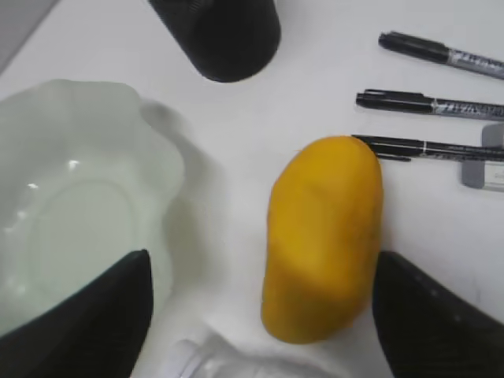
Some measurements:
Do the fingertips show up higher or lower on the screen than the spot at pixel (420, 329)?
higher
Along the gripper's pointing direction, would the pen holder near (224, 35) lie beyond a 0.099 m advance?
yes
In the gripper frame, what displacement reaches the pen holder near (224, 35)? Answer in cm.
left: 2.2; up: 7.0; forward: 17.8
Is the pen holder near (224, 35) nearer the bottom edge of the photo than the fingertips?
no
